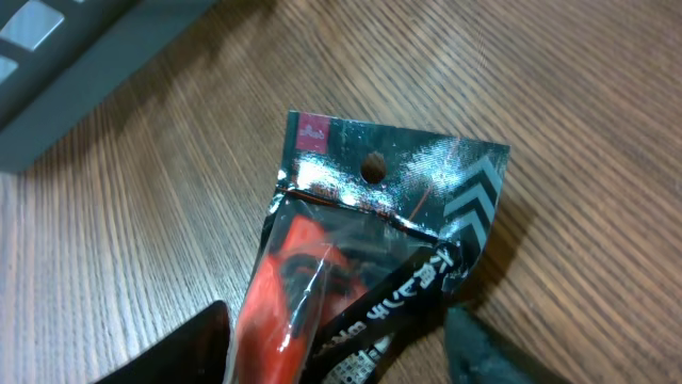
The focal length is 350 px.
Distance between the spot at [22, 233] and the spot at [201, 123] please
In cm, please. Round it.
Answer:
Close to 15 centimeters.
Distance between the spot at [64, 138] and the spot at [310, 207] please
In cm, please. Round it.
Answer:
Close to 21 centimeters.
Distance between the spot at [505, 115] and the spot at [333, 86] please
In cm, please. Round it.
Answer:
Close to 7 centimeters.
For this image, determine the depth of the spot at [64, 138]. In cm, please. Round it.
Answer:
Close to 22 centimeters.
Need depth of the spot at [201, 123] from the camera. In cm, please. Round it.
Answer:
I'd say 17 centimeters.
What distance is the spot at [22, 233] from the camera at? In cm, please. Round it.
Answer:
21 centimeters or so.
